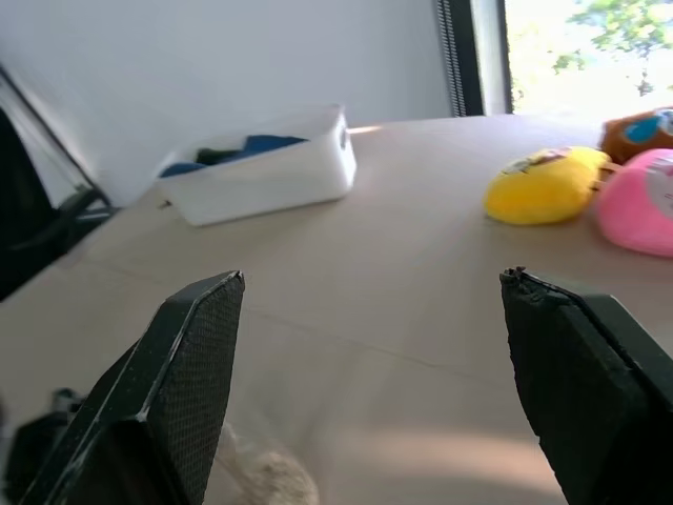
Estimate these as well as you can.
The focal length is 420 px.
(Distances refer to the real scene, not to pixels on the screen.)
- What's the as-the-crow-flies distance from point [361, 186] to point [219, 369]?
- around 45.3 centimeters
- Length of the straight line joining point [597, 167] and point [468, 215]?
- around 11.5 centimeters
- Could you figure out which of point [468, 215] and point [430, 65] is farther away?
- point [430, 65]
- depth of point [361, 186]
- around 51.9 centimeters
